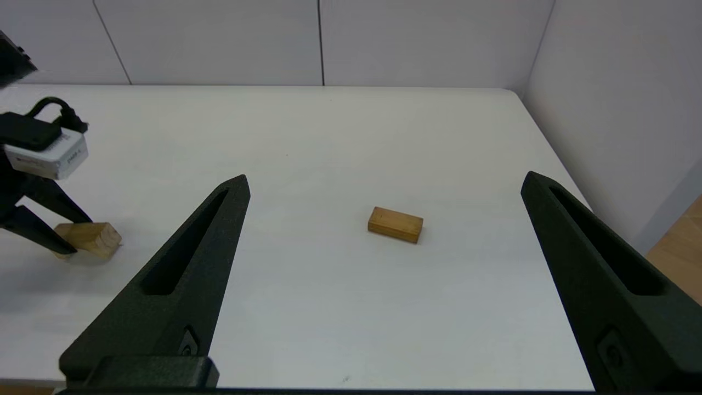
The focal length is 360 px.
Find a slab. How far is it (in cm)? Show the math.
Location: (395, 225)
Endpoints: (369, 217), (421, 231)
Size in the image = sqrt((421 - 369)^2 + (231 - 217)^2) = 54 px
True size: about 5.6 cm
Distance = focal length * true size / size in the image = 360 * 5.6 / 54 = 37.3 cm
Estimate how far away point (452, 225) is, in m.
0.393
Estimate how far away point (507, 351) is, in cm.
28.6
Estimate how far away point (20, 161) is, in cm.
28.1
